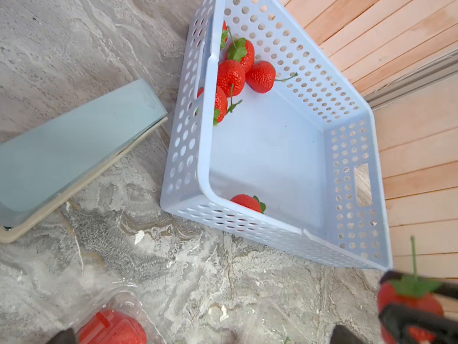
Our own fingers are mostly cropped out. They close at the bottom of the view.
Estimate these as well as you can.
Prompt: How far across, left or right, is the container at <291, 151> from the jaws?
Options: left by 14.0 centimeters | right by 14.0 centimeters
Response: right by 14.0 centimeters

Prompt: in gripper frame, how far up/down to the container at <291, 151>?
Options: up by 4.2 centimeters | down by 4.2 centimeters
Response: down by 4.2 centimeters

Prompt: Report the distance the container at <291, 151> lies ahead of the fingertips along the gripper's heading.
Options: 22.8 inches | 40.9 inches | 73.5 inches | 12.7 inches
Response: 12.7 inches

